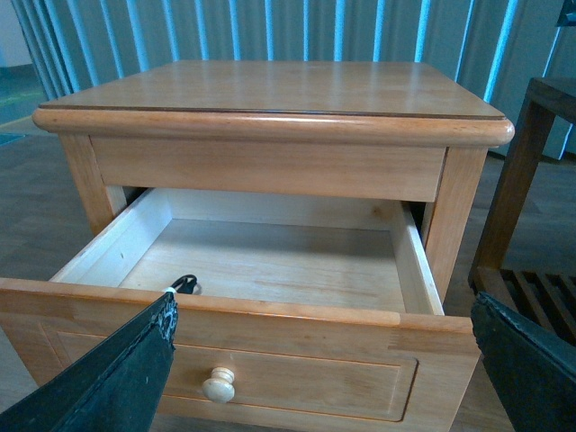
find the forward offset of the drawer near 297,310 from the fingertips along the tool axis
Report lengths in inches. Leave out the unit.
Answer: 4.1
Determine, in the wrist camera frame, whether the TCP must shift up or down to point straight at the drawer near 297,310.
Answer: down
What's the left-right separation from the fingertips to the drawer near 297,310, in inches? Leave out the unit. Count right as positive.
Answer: -0.1
